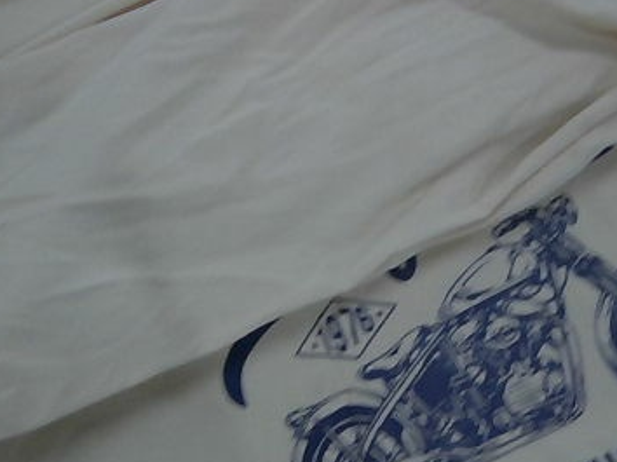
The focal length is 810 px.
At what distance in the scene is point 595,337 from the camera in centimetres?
28.5

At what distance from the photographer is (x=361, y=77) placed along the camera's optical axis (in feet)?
0.999

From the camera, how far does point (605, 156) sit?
29.7 cm

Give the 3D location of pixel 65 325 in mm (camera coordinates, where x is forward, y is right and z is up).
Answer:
(288, -85, -33)

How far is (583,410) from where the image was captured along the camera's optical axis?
28.1cm

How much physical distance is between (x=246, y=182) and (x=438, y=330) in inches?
3.44

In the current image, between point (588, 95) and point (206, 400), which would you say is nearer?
point (206, 400)

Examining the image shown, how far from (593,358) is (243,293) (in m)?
0.126

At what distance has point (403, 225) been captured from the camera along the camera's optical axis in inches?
11.65

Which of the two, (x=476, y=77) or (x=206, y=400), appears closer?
(x=206, y=400)

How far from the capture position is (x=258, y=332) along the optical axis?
289 mm

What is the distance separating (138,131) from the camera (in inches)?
11.75

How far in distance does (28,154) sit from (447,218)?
0.153 meters

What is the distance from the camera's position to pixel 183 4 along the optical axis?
1.002ft

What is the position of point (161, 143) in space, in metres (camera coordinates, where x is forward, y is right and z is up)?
(0.298, -0.054, 0.032)

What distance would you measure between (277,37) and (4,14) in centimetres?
10.1

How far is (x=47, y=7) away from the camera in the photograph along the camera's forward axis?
11.96 inches

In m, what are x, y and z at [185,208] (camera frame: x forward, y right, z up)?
(0.295, -0.044, 0.008)

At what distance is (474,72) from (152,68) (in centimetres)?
12.1

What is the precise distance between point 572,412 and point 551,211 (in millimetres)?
71

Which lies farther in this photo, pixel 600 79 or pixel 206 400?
pixel 600 79
